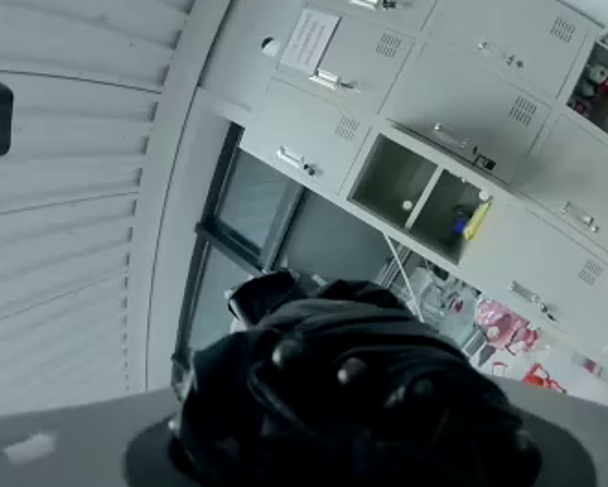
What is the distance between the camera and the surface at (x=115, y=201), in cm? 181.9 cm.
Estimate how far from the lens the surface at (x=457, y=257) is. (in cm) 81.1 cm.
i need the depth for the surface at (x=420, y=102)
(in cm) 70.5 cm.
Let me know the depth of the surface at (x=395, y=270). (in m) 1.530 m.
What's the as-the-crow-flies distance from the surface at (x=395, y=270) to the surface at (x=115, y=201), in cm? 192.3 cm.
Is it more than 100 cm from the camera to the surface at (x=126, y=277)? Yes.
